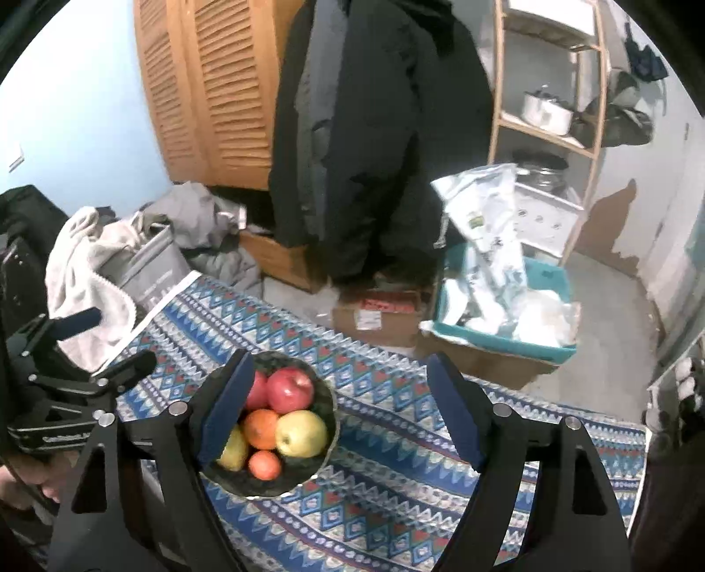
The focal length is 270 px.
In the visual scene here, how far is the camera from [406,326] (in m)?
0.782

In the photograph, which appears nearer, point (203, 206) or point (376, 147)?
point (376, 147)

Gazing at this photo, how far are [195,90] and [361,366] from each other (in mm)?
931

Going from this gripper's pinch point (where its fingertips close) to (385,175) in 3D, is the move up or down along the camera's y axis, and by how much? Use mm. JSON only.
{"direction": "up", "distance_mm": 249}

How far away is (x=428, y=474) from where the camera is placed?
0.986ft

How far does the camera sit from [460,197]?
0.450m

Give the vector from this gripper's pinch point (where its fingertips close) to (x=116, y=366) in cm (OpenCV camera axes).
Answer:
(-13.6, 1.3, -1.4)

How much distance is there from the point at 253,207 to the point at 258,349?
751mm

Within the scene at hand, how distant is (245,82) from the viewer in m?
0.547

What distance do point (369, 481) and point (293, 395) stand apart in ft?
0.534

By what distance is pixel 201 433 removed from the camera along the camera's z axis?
0.215 feet

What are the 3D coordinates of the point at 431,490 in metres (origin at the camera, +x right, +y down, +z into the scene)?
(0.127, 0.289, 0.284)

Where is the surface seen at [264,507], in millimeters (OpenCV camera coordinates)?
(-108, 316, 277)

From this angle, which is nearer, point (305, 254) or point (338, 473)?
point (338, 473)

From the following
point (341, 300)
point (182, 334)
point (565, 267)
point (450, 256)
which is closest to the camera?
point (182, 334)

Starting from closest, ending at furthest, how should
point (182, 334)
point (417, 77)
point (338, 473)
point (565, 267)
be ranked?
point (338, 473) → point (417, 77) → point (182, 334) → point (565, 267)

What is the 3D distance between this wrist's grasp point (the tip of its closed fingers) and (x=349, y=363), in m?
0.320

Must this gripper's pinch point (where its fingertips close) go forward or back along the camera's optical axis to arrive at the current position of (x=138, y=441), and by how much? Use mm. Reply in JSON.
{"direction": "back", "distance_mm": 73}

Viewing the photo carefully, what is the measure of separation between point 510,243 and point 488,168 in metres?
0.201

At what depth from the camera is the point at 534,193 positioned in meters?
0.519

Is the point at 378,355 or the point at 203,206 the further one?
the point at 203,206

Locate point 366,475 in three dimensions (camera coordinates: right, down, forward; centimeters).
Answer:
(3.4, 25.6, 29.8)

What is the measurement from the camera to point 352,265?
0.649 m

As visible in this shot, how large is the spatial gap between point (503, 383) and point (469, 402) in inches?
25.44

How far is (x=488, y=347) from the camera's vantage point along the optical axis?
49.2 cm

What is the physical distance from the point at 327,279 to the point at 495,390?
79.1cm

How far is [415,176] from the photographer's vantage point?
1.714ft
